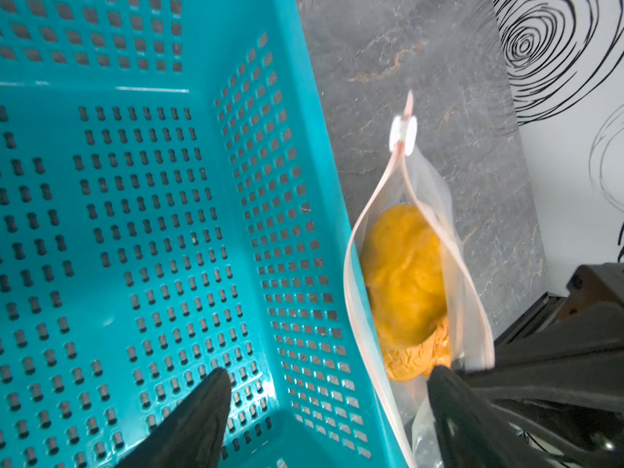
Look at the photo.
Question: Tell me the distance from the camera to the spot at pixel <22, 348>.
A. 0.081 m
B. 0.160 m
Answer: B

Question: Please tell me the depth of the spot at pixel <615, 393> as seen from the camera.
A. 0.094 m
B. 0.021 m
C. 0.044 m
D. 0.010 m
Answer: A

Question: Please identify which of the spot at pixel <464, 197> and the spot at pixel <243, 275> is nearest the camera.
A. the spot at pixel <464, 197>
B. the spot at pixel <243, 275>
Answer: B

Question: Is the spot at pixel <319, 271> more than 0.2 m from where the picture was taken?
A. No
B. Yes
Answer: A

